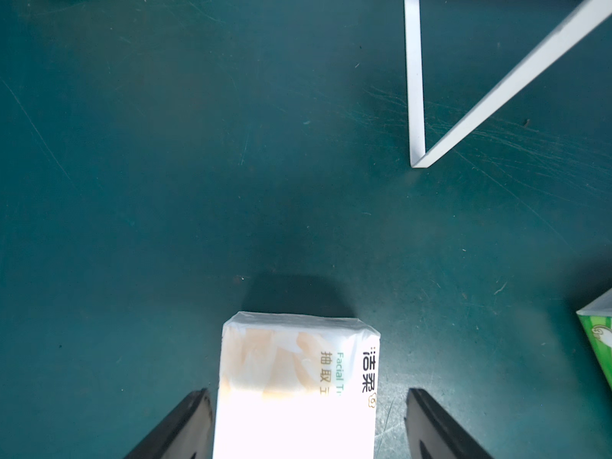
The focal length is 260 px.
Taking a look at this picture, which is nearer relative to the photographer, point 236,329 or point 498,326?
point 236,329

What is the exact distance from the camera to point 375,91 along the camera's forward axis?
0.659 feet

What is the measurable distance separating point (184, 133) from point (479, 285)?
0.243m

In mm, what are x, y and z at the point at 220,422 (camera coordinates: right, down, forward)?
(-44, 94, 129)

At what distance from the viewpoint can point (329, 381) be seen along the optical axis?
13.0 cm

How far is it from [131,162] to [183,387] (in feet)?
0.501

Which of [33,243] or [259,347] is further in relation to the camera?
[33,243]

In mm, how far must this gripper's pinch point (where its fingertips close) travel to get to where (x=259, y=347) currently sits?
48

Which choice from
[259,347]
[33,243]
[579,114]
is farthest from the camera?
[579,114]

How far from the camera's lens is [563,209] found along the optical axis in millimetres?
200

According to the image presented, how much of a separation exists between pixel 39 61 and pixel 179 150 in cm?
11.5

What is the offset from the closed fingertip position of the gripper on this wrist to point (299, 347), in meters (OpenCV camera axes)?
(-0.005, 0.004, 0.040)

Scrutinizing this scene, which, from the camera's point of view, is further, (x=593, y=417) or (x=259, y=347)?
(x=593, y=417)

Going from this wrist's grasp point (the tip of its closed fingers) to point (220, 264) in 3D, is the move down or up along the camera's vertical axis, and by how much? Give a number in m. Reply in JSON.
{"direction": "up", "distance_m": 0.031}

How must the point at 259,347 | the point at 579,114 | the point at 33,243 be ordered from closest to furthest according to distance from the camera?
the point at 259,347 < the point at 33,243 < the point at 579,114

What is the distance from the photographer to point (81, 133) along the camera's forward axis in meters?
0.187

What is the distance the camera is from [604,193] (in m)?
0.203

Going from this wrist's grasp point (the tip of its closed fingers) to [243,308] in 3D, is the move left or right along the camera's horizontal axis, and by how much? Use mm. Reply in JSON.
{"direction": "left", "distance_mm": 45}

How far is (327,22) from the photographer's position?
0.204 meters

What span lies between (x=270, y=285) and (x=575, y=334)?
236mm

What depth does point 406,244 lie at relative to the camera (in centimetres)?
19.1

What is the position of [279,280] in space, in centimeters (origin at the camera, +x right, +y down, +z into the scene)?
(-1.9, 3.5, 18.4)

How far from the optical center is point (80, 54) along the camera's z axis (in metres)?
0.193

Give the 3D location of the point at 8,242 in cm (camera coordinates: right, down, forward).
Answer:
(-20.4, 0.8, 17.8)

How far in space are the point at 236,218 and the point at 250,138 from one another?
5.7cm

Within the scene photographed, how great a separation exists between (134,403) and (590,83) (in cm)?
41.5

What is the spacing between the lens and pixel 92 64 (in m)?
0.192
